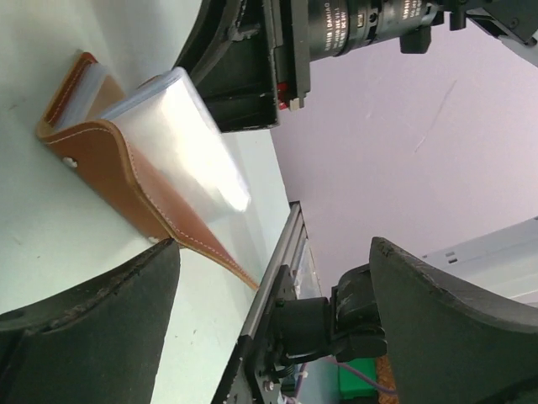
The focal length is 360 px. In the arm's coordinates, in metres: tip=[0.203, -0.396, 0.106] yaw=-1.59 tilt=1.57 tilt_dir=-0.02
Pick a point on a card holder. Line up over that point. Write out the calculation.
Card holder: pixel (88, 145)
Where the gripper would land: (77, 281)
Gap right in the image ≈ -0.045 m (as if seen from straight overhead; perspective puts the point's pixel right of the landing spot)
Gap up in the image ≈ 0.039 m
Image right, in the arm's axes = (cos(yaw), sin(yaw)) = (cos(-1.59), sin(-1.59)) = (-0.019, -1.000)
Image up, in the arm's axes = (-sin(yaw), cos(yaw)) = (1.000, -0.019)
Move = gap right * image right + gap up * image up = -0.045 * (-0.019, -1.000) + 0.039 * (1.000, -0.019) = (0.040, 0.044) m
Target = tip + move = (0.203, -0.396) + (0.040, 0.044) = (0.243, -0.352) m
Length of the move = sqrt(0.040^2 + 0.044^2) = 0.059 m
Already lined up (within 0.02 m)? 0.059 >= 0.02, so no
